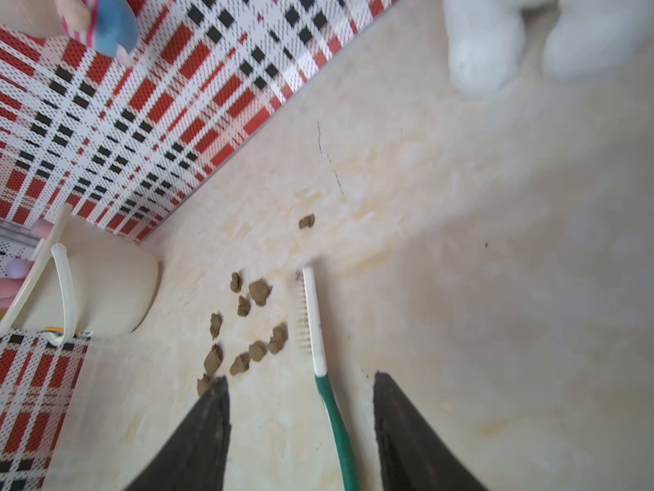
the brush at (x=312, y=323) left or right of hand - right
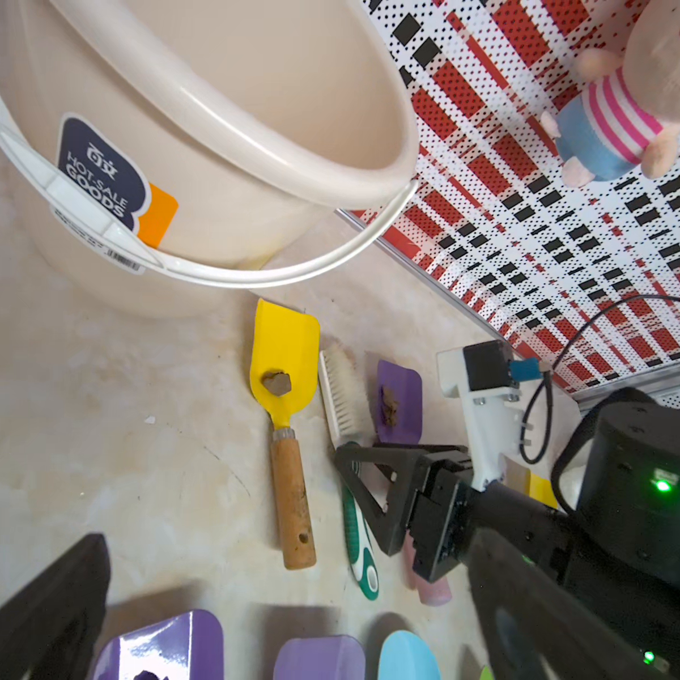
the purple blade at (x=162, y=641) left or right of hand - left
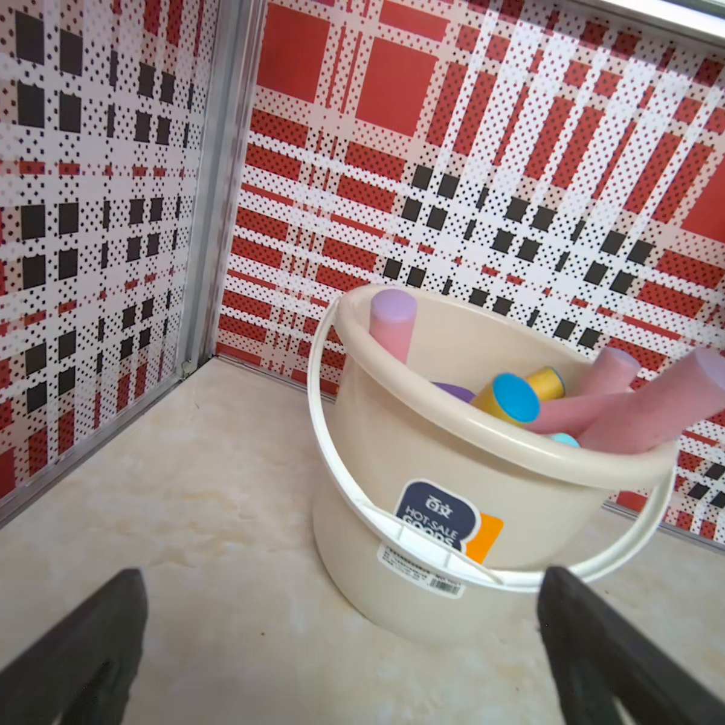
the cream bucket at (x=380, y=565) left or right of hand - right
